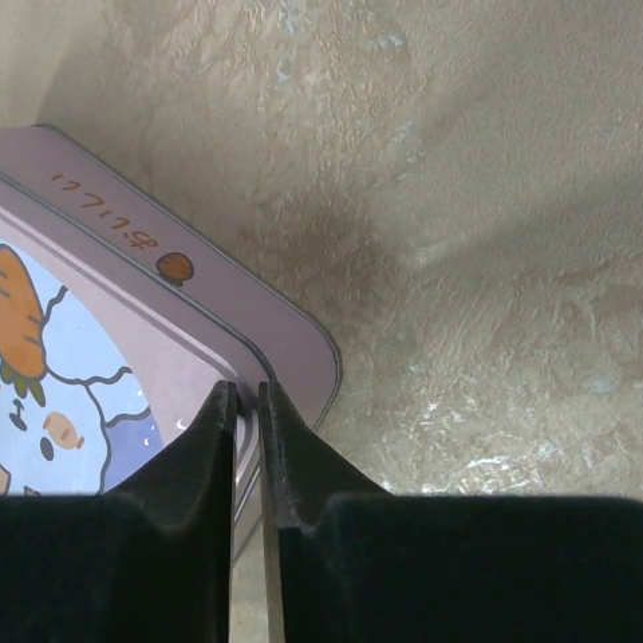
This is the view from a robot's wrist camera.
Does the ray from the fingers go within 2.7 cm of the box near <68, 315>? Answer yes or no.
no
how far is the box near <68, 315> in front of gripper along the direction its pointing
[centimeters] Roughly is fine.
3 cm
